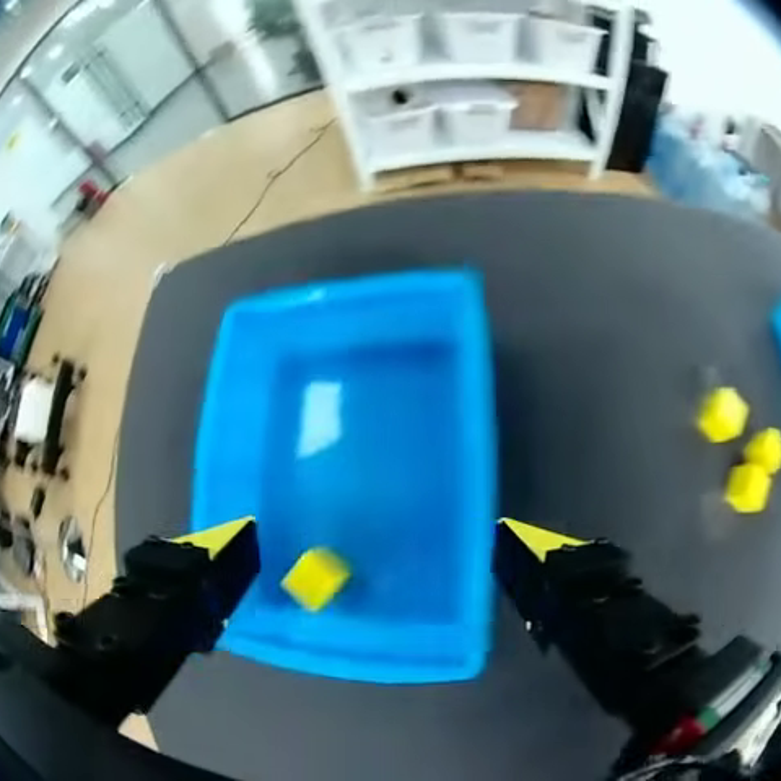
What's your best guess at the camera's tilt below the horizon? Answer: 69°
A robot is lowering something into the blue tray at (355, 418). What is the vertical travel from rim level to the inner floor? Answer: 6.9 centimetres
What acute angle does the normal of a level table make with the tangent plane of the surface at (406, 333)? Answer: 6°
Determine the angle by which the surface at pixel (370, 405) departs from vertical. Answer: 89°
